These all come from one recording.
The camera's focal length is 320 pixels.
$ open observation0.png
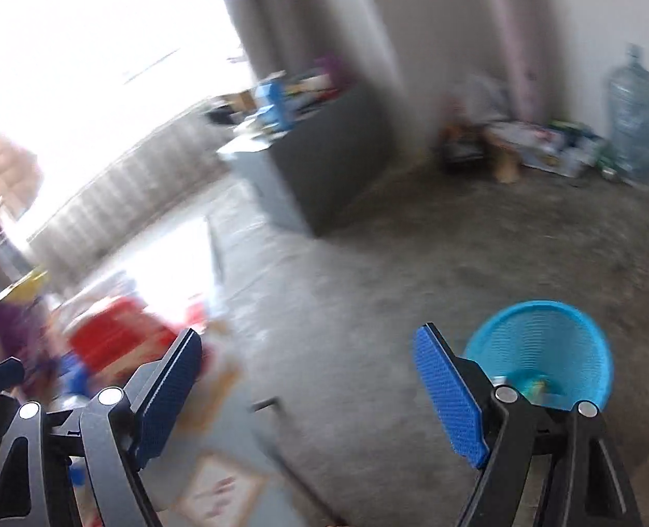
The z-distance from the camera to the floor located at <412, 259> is 95.2 centimetres.
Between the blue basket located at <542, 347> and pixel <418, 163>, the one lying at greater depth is pixel <418, 163>.
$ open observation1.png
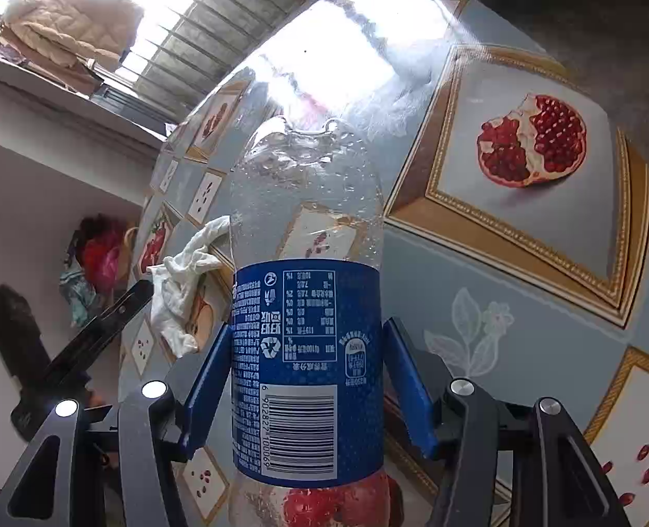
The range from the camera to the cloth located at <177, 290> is 31.1 centimetres.
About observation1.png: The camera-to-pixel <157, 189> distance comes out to 51.5 centimetres.
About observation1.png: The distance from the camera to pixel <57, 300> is 113.1 centimetres.
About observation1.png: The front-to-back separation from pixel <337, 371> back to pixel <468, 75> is 5.6 centimetres.
